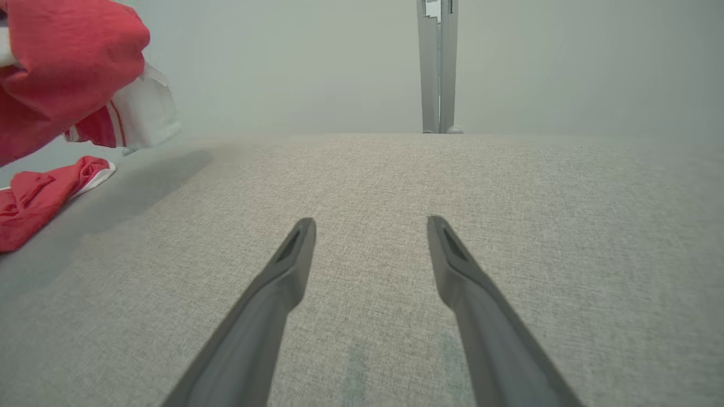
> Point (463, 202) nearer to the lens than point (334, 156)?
yes
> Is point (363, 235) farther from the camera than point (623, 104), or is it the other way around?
point (623, 104)
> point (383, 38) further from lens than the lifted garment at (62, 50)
yes
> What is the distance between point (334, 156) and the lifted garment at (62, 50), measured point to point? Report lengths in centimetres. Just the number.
26.0
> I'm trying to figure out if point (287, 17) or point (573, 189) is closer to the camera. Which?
point (573, 189)
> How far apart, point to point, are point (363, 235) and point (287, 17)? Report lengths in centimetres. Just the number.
62.1
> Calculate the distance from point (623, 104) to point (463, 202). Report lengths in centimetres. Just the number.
51.9
